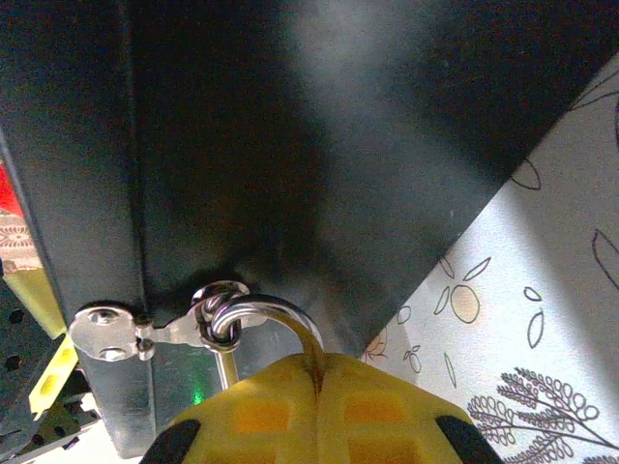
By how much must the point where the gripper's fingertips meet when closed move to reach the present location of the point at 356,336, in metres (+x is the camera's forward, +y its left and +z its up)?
(0.031, -0.013, 0.001)

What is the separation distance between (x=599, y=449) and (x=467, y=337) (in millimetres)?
31

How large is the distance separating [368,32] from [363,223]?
0.040m

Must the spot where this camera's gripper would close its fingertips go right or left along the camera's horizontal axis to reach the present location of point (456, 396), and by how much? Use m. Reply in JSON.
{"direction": "right", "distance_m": 0.035}

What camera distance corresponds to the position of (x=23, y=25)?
42 mm

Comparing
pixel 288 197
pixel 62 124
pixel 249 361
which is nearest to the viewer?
pixel 62 124

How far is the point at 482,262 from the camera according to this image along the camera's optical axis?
0.086 metres

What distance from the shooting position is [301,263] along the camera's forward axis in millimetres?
88

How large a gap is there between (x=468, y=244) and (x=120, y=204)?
0.075 meters

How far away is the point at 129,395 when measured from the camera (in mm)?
127

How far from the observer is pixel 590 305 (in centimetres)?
6.5

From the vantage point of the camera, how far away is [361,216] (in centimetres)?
8.0

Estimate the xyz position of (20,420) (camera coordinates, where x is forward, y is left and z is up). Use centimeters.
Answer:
(14.2, 11.1, -7.1)

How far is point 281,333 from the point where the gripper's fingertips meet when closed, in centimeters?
2.0

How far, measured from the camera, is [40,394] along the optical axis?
5.86 inches

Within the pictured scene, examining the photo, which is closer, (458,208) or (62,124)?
(62,124)

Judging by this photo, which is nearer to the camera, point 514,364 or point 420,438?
point 420,438

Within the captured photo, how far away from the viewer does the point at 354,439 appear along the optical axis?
0.190ft

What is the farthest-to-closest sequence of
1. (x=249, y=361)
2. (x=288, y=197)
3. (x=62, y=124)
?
(x=249, y=361)
(x=288, y=197)
(x=62, y=124)

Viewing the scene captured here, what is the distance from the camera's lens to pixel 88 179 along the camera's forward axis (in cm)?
5.9

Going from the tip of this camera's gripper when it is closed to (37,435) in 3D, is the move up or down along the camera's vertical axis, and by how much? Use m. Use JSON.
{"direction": "down", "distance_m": 0.062}

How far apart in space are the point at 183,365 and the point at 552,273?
102mm

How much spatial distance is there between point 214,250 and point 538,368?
6.9 cm

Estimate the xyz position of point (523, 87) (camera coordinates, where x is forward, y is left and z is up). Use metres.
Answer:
(0.062, -0.035, 0.024)

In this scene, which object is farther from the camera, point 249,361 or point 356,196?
point 249,361

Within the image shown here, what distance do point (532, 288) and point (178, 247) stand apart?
0.233ft

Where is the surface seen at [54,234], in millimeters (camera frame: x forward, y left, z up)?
(65, 45, 0)
